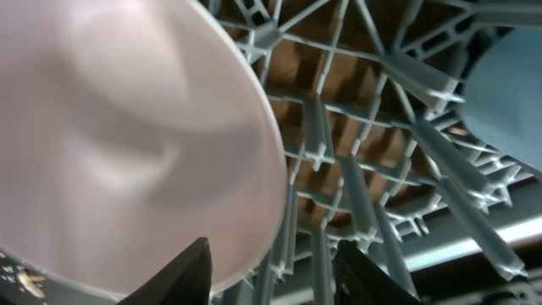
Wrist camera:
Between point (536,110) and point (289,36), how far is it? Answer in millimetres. ~127 millimetres
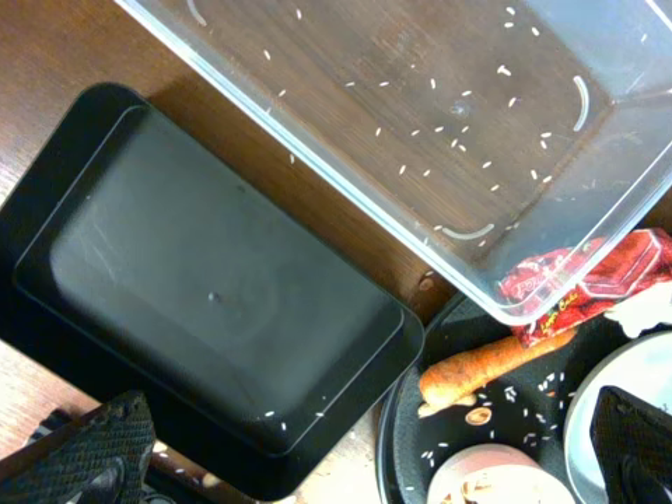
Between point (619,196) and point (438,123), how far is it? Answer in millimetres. ~129 millimetres
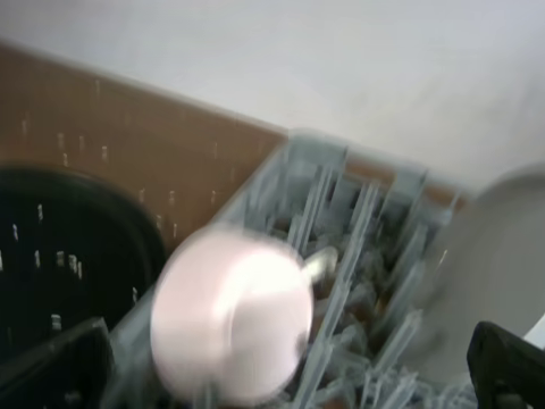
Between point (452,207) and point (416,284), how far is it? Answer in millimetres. ~156 millimetres
